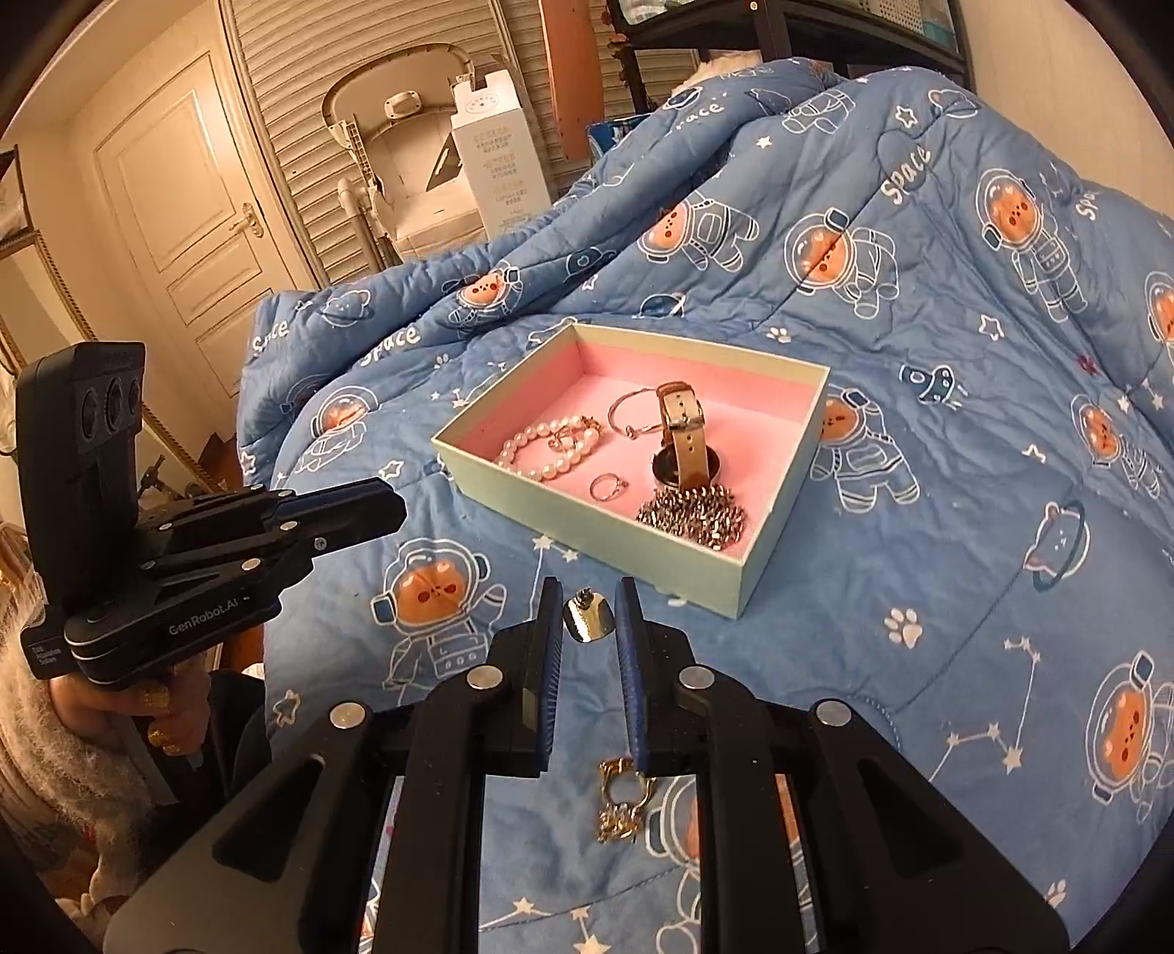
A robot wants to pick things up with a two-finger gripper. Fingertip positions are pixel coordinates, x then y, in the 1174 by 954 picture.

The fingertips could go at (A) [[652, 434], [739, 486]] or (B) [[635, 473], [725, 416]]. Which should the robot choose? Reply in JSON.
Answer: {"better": "B", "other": "blocked"}

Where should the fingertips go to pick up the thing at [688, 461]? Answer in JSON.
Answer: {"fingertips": [[655, 467], [722, 439]]}

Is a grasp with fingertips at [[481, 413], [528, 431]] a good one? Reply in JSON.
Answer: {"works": true}

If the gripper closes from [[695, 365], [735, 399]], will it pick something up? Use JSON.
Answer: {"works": false, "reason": "slips"}

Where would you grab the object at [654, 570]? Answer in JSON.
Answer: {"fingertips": [[530, 556], [586, 493]]}

